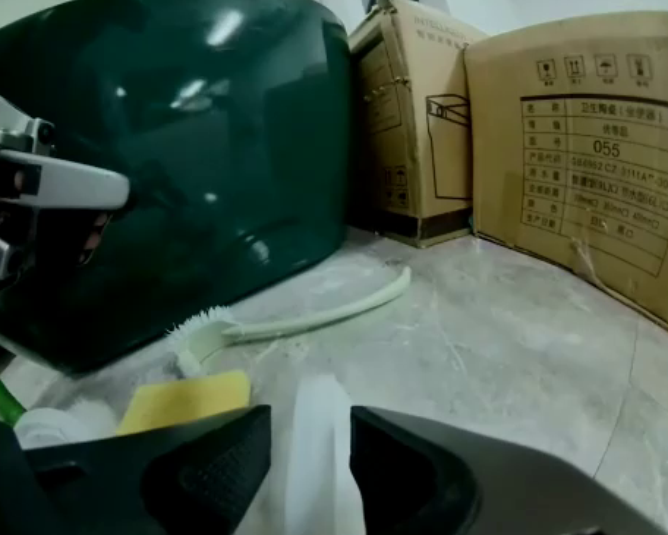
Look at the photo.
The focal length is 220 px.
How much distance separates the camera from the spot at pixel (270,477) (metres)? 0.126
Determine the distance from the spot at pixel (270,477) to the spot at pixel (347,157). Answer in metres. 0.537
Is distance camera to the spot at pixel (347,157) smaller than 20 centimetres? no
